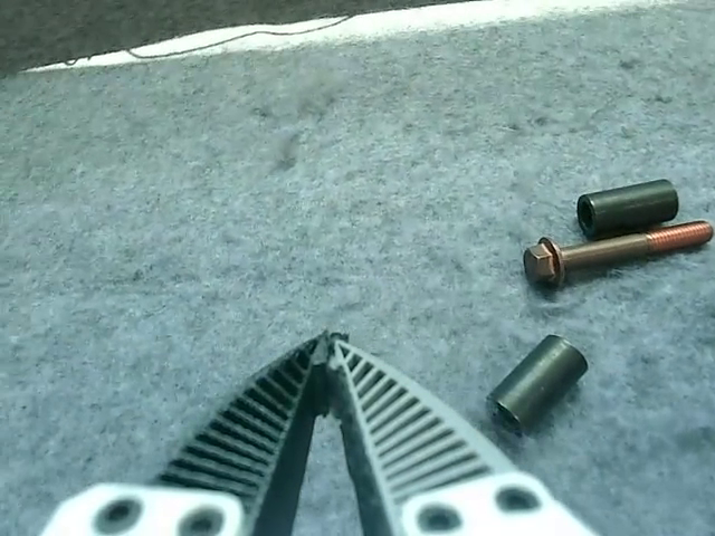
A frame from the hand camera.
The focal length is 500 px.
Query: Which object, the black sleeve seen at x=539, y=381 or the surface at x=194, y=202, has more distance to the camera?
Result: The surface at x=194, y=202 is further.
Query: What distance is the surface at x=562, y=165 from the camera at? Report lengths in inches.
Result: Approximately 9.4 inches.
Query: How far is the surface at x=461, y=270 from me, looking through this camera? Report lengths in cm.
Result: Somewhere near 21.6 centimetres.
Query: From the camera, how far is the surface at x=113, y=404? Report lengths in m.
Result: That's 0.208 metres.
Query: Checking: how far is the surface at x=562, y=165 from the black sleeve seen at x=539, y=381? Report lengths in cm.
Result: Estimated: 11.5 centimetres.
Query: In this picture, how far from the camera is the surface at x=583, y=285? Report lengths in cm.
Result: The depth is 20.4 centimetres.
